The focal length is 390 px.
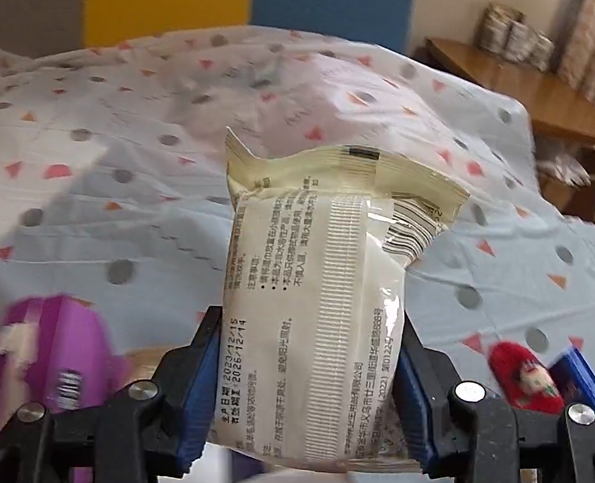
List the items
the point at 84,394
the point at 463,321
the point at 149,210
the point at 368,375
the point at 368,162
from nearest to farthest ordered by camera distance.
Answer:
1. the point at 368,375
2. the point at 368,162
3. the point at 84,394
4. the point at 463,321
5. the point at 149,210

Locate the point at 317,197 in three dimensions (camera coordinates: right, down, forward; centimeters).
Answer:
(0.5, -1.2, 10.7)

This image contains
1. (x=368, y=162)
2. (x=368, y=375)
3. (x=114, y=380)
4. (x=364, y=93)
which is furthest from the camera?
(x=364, y=93)

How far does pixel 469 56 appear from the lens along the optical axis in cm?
98.5

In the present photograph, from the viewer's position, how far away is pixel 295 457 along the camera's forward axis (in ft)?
0.303

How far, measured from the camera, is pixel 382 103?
0.544 metres

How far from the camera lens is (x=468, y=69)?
2.899 ft

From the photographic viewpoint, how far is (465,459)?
6.3 centimetres

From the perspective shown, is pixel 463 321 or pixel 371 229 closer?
pixel 371 229

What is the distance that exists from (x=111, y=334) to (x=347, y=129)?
0.363m

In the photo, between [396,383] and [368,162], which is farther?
[368,162]

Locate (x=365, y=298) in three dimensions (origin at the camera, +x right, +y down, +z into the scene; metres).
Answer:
(0.017, 0.014, 0.097)

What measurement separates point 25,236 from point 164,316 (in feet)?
0.644

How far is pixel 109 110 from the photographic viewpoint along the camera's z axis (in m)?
0.538

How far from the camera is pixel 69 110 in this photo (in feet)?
1.614

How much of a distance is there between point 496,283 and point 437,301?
9.0 centimetres

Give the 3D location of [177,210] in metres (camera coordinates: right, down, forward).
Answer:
(-0.130, -0.033, 0.409)

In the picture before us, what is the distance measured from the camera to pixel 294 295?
99 mm

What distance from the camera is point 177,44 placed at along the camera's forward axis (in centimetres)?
70.7

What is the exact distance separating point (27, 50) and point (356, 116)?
0.785 metres

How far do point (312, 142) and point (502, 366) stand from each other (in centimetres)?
35.2

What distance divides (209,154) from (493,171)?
428 millimetres

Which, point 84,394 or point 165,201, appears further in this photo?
point 165,201
